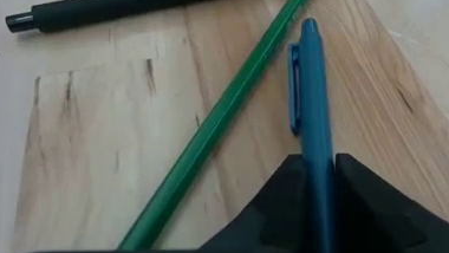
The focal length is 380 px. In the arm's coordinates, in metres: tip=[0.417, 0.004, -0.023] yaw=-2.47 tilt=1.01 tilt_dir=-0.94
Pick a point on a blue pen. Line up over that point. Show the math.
Blue pen: pixel (308, 115)
Where the gripper would land: (318, 173)
Gap right in the picture: about -0.004 m
Gap up in the picture: about 0.013 m
Picture right, in the arm's axes = (cos(yaw), sin(yaw)) = (cos(-2.47), sin(-2.47)) = (-0.783, -0.622)
Picture up, in the arm's axes = (-sin(yaw), cos(yaw)) = (0.622, -0.783)
Move = gap right * picture right + gap up * picture up = -0.004 * (-0.783, -0.622) + 0.013 * (0.622, -0.783) = (0.011, -0.008) m
Goal = tip + move = (0.417, 0.004) + (0.011, -0.008) = (0.428, -0.004) m
Length of the move = sqrt(0.011^2 + (-0.008)^2) = 0.014 m
Lined up before the move (within 0.02 m)? 0.014 < 0.02, so yes
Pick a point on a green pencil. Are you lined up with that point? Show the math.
Green pencil: pixel (218, 121)
Where the gripper would land: (318, 173)
Gap right in the picture: about -0.029 m
Gap up in the picture: about 0.012 m
Picture right, in the arm's axes = (cos(yaw), sin(yaw)) = (cos(-2.47), sin(-2.47)) = (-0.783, -0.622)
Picture up, in the arm's axes = (-sin(yaw), cos(yaw)) = (0.622, -0.783)
Move = gap right * picture right + gap up * picture up = -0.029 * (-0.783, -0.622) + 0.012 * (0.622, -0.783) = (0.030, 0.009) m
Goal = tip + move = (0.417, 0.004) + (0.030, 0.009) = (0.447, 0.013) m
Length of the move = sqrt(0.030^2 + 0.009^2) = 0.031 m
Lined up (within 0.02 m)? 0.031 >= 0.02, so no
